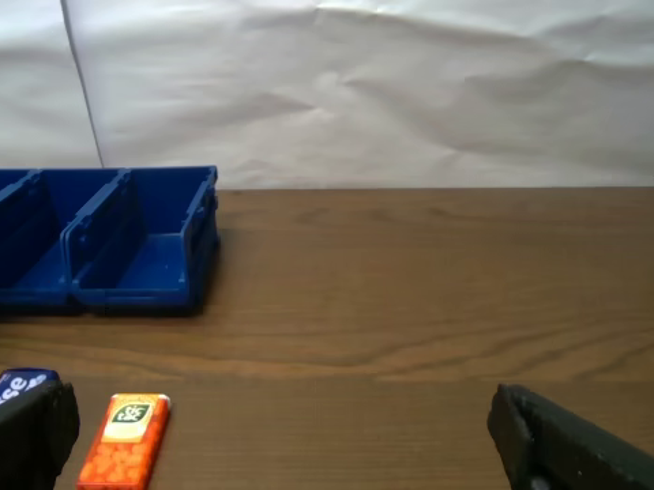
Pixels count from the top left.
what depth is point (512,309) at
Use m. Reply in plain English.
Relative to the camera, point (512,309) sits at a depth of 0.406 meters.
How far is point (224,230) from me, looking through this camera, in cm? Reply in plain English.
The estimated depth of point (224,230) from the camera is 51.8 centimeters.
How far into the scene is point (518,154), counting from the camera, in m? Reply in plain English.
Relative to the camera, point (518,154) sits at a depth of 0.608 meters.
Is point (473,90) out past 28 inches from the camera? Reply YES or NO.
NO
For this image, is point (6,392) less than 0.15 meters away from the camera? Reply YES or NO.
NO
